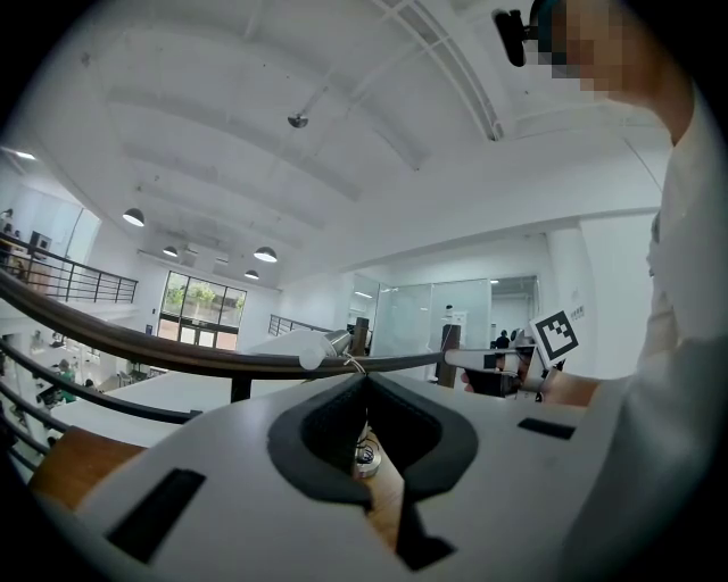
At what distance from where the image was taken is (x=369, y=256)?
8.828 ft

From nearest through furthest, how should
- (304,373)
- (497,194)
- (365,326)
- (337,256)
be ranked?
(304,373) → (497,194) → (365,326) → (337,256)

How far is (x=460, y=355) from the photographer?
0.215 meters

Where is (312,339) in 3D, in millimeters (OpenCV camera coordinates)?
(-668, 592, 2112)

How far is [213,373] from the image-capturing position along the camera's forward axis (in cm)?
35.4

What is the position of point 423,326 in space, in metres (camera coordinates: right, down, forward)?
(1.369, 0.776, 3.805)

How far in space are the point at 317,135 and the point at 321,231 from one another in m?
2.458

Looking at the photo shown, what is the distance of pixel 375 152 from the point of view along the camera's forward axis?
2272 millimetres

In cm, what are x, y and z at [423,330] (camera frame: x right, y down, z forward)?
(136.2, 85.0, 377.7)

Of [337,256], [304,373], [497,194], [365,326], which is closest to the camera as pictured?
[304,373]

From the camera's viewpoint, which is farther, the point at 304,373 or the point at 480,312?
the point at 480,312

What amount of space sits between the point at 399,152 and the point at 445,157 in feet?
2.208

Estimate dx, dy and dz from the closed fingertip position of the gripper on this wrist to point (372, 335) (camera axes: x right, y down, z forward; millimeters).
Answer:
(208, 1077, 4346)

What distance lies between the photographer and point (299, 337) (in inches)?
79.51

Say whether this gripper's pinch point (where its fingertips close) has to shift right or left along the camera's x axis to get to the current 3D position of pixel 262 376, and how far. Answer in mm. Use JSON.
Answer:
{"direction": "left", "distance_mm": 316}

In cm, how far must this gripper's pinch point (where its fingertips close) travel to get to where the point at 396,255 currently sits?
232.5

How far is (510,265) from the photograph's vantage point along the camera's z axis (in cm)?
276.6

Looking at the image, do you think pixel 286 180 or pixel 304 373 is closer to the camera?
pixel 304 373

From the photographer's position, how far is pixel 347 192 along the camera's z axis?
309.9 centimetres

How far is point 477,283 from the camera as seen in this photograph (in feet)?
10.569

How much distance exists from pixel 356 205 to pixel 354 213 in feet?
0.575

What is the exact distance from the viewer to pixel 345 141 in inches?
83.39

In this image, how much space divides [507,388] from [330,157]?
3389 millimetres

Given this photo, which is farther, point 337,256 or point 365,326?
point 337,256

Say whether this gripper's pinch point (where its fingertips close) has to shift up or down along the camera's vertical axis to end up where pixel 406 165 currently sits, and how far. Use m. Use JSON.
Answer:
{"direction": "up", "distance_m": 2.127}

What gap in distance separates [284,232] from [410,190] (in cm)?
363.4

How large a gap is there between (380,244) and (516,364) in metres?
2.532
